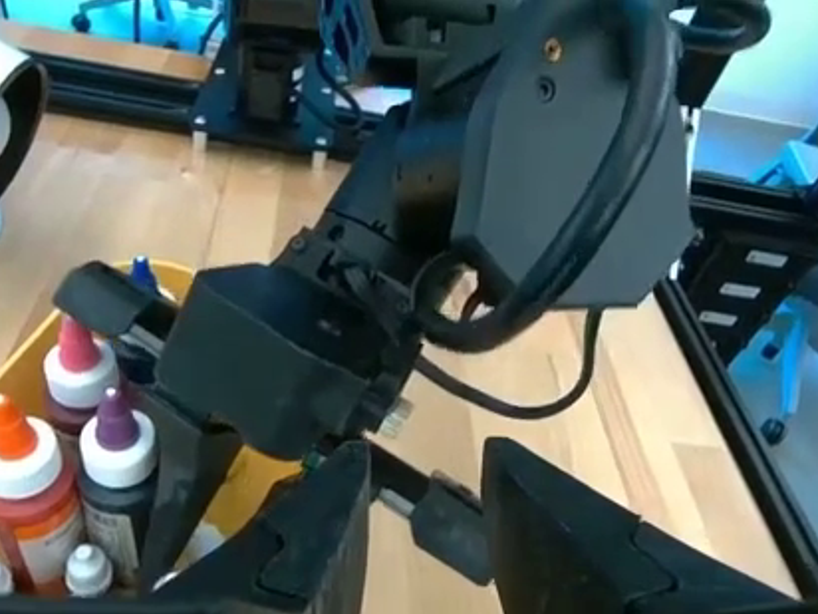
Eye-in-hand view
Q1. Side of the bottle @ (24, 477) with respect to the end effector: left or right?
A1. left

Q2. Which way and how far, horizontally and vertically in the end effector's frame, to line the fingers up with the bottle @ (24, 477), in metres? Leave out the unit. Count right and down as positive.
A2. -0.133, 0.061

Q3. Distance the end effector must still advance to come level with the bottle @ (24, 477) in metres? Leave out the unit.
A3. 0.099

